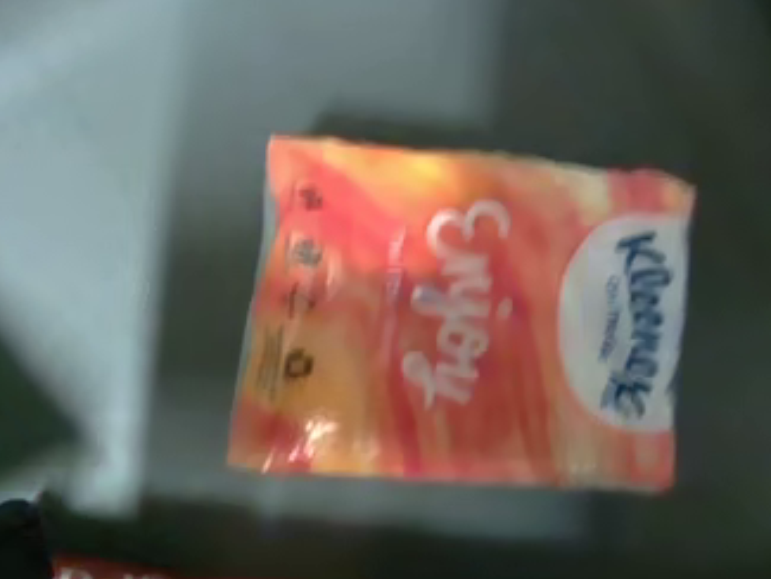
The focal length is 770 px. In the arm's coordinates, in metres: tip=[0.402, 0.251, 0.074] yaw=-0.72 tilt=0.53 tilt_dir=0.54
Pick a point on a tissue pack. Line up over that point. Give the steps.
Tissue pack: pixel (461, 312)
Going straight down, the gripper lands at: (373, 495)
Gap right in the image ≈ 0.014 m
Gap up in the image ≈ 0.030 m
Image right, in the arm's axes = (cos(yaw), sin(yaw)) = (cos(-0.72), sin(-0.72)) = (0.752, -0.659)
Image up, in the arm's axes = (-sin(yaw), cos(yaw)) = (0.659, 0.752)
Move = gap right × image right + gap up × image up = 0.014 × (0.752, -0.659) + 0.030 × (0.659, 0.752) = (0.030, 0.013) m
Target = tip + move = (0.402, 0.251) + (0.030, 0.013) = (0.432, 0.264) m
Distance to move = √(0.030² + 0.013²) = 0.033 m
Lined up already (within 0.02 m)? 0.033 ≥ 0.02, so no
